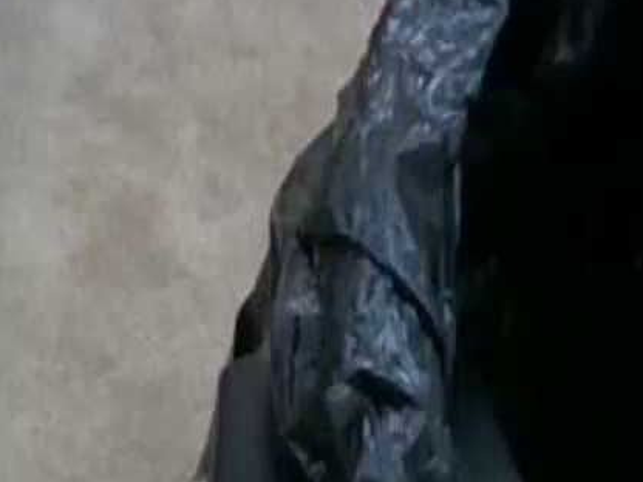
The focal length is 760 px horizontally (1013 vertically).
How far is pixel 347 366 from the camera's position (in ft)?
0.33

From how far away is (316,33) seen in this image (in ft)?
3.29

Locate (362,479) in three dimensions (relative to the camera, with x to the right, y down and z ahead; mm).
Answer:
(5, 23, 95)

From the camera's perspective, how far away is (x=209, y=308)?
65.5 cm

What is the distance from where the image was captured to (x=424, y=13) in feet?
0.42

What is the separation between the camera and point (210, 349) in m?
0.63

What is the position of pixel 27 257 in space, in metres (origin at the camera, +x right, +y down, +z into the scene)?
(-0.243, 0.010, 0.614)

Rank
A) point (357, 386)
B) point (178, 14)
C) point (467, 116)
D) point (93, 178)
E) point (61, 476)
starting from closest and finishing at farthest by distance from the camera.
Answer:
point (357, 386) < point (467, 116) < point (61, 476) < point (93, 178) < point (178, 14)

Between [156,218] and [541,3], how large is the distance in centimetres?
58.1

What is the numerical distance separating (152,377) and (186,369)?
1.17 inches

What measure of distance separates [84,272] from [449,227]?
55.7cm

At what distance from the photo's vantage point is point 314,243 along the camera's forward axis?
0.11 m

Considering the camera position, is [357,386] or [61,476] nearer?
[357,386]

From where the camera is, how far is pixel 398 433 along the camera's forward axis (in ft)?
0.32

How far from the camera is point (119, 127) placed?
754 mm

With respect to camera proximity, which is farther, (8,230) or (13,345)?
(8,230)

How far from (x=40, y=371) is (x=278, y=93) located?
0.42 m

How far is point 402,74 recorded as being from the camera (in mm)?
123

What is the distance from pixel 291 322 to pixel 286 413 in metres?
0.01

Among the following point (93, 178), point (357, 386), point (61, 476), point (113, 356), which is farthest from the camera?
point (93, 178)

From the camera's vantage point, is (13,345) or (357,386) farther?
(13,345)

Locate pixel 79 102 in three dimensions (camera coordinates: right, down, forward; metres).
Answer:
(-0.240, -0.103, 0.754)

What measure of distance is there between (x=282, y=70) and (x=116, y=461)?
0.49m
